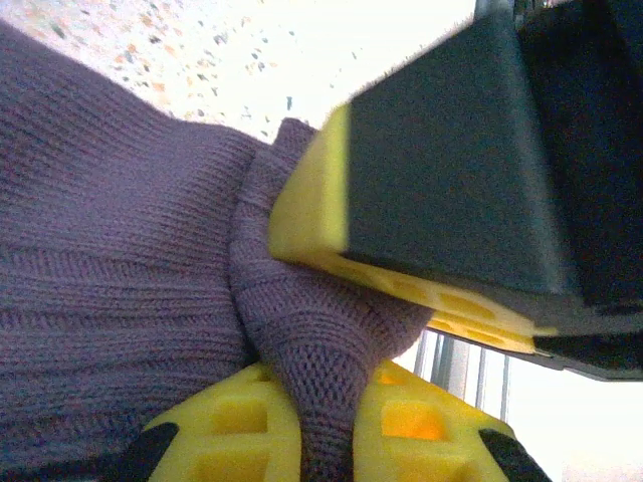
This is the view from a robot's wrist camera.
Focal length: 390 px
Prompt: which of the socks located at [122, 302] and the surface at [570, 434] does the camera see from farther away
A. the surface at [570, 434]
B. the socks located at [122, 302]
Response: A

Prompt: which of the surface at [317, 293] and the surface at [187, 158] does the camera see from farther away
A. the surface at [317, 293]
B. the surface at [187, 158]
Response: B

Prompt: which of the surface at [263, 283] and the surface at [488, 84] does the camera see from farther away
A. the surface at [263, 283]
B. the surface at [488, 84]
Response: A

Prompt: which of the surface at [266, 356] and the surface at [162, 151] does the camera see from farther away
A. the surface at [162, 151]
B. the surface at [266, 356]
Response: A

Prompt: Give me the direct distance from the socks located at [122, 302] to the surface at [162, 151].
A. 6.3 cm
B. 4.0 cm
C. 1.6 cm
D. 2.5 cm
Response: B

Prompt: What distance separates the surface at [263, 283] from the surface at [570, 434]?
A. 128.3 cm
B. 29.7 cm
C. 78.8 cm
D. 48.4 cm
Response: B

